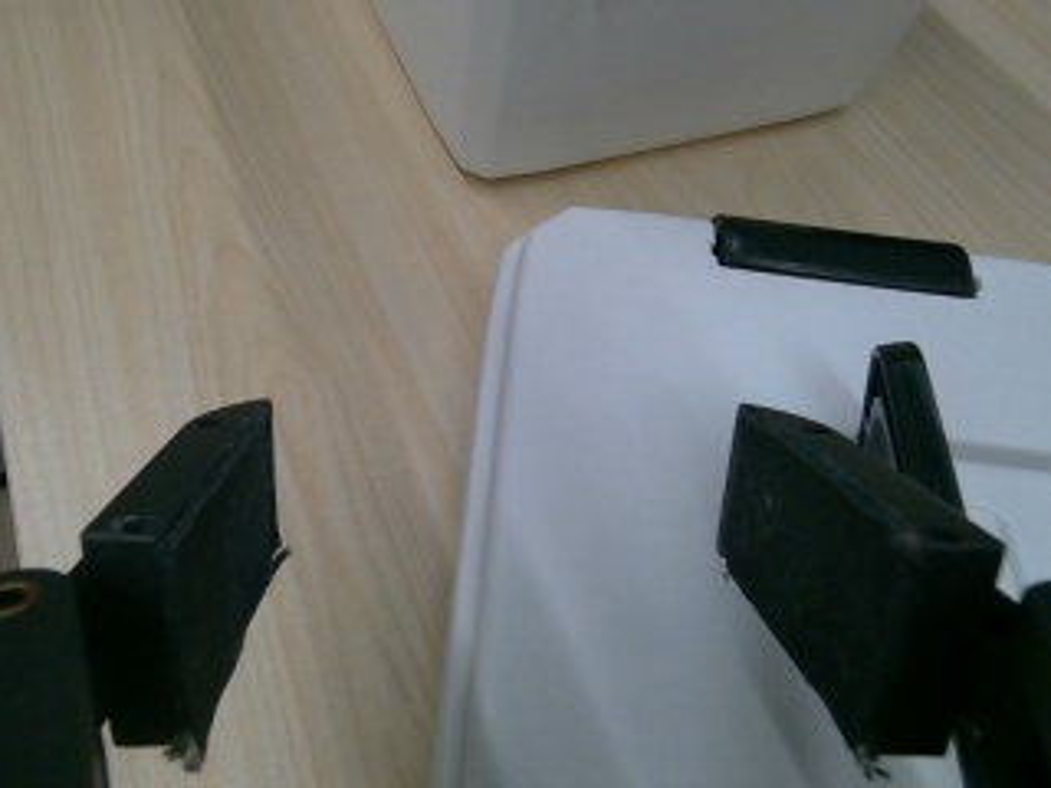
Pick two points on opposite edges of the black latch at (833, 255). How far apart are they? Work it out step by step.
Actual span ≈ 6.6 cm
Edge pixels: (714, 240), (969, 272)
Apparent span = √((969 − 714)² + (272 − 240)²) = 257 px
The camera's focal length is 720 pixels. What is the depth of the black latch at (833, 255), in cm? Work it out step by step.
Depth = focal length × actual span / apparent span = 720 × 6.6 / 257 = 18.5 cm
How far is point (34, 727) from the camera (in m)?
0.051
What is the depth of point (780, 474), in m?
0.089
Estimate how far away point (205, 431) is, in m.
0.089
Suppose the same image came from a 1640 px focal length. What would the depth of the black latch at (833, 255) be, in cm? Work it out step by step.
Depth = focal length × actual span / apparent span = 1640 × 6.6 / 257 = 42.1 cm
